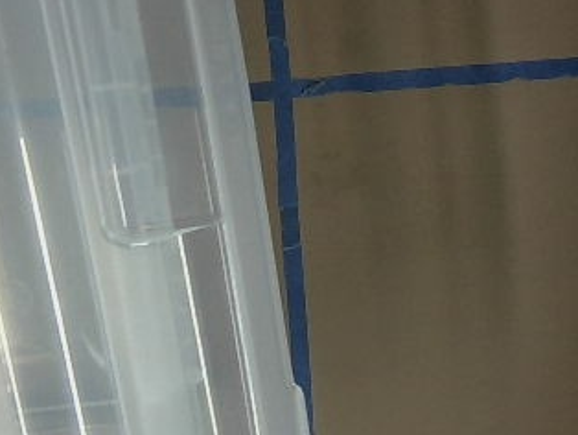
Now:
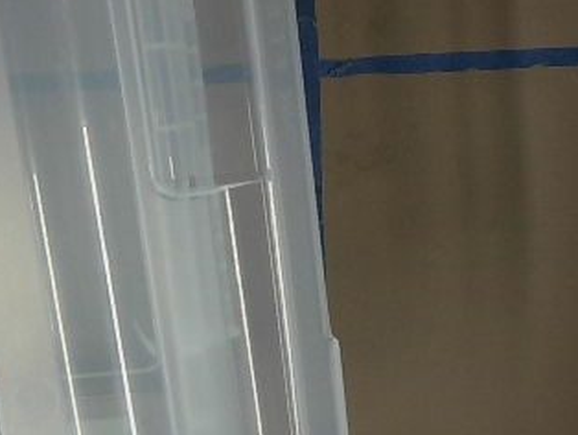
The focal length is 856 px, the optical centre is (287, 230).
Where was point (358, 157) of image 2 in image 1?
[333, 178]
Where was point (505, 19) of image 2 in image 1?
[480, 32]
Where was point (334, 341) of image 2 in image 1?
[298, 390]
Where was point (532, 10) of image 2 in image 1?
[508, 22]
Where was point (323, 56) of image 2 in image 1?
[295, 75]
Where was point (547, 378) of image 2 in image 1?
[534, 398]
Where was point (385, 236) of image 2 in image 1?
[363, 258]
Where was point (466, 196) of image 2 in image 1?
[445, 214]
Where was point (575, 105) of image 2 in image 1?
[555, 119]
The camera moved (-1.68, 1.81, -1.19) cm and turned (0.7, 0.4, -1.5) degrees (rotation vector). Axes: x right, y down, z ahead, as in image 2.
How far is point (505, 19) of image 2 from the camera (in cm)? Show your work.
Match in image 1: (480, 32)
Lens distortion: small
Without the rotation = (480, 32) rotated by (-0.7, -0.4, 1.5) degrees = (478, 48)
Disparity in y = 48 - 19 = 29 px
Pixels from centre = 48 - 230 = -182 px
Depth = (focal length · move down - pixels from centre · move ahead) / disparity = (856 · 1.81 - (-182) · (-1.19)) / 29 = (1549.36 - 216.58) / 29 = 1332.78 / 29 = 46.0 cm
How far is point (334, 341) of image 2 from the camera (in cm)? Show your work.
Match in image 1: (298, 390)
Lens distortion: small
Without the rotation = (298, 390) rotated by (-0.7, -0.4, 1.5) degrees = (288, 401)
Disparity in y = 401 - 341 = 60 px
Pixels from centre = 401 - 230 = 171 px
Depth = (focal length · move down - pixels from centre · move ahead) / disparity = (856 · 1.81 - 171 · (-1.19)) / 60 = (1549.36 - (-203.49)) / 60 = 1752.85 / 60 = 29.2 cm
